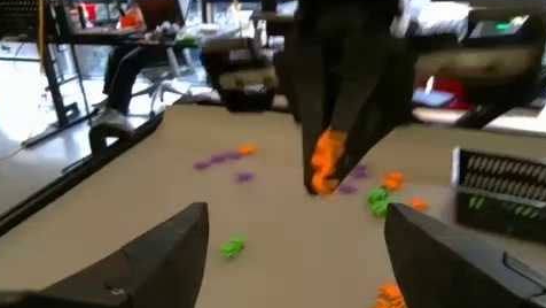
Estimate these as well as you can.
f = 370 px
In camera coordinates, pixel [22, 91] has a depth of 11.3 feet.
In camera coordinates, pixel [267, 291] has a depth of 1.1 feet.
In camera coordinates, pixel [328, 90] has a depth of 0.6 feet.
In camera coordinates, pixel [64, 9] has a depth of 6.6 feet.
